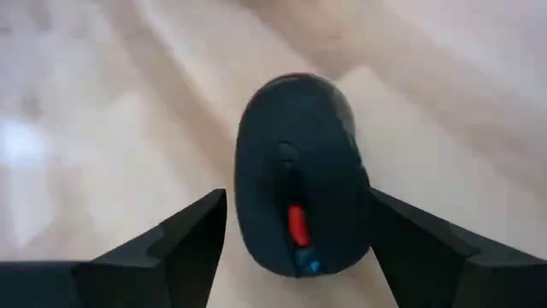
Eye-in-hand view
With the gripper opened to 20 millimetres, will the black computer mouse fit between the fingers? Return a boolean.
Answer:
False
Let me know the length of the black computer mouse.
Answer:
End to end, the black computer mouse spans about 84 millimetres.
